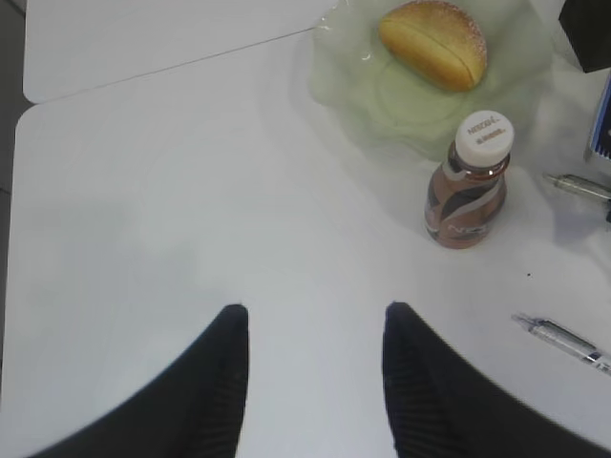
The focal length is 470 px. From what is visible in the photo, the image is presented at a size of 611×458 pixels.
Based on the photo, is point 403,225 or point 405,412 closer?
point 405,412

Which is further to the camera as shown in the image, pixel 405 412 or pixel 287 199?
pixel 287 199

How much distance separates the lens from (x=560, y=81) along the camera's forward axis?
1.513ft

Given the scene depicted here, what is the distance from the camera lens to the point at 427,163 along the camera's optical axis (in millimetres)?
456

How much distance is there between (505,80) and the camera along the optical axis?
1.462 feet

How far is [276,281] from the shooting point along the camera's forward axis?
44.2cm

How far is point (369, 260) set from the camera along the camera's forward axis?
433 millimetres

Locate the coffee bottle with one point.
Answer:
(470, 181)

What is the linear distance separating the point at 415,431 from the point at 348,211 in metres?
0.36

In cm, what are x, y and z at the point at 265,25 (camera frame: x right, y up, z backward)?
(-4.7, 22.1, -55.4)

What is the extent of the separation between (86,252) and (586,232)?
0.48 metres

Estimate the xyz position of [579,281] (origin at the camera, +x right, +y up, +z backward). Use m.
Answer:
(0.227, -0.057, -0.394)

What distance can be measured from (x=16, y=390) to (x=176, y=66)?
0.38m

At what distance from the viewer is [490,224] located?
14.43 inches

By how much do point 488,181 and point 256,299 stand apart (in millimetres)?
235

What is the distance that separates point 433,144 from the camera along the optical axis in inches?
17.99

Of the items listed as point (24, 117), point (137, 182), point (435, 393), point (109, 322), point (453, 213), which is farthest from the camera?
point (24, 117)

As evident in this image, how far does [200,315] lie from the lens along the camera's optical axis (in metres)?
0.44
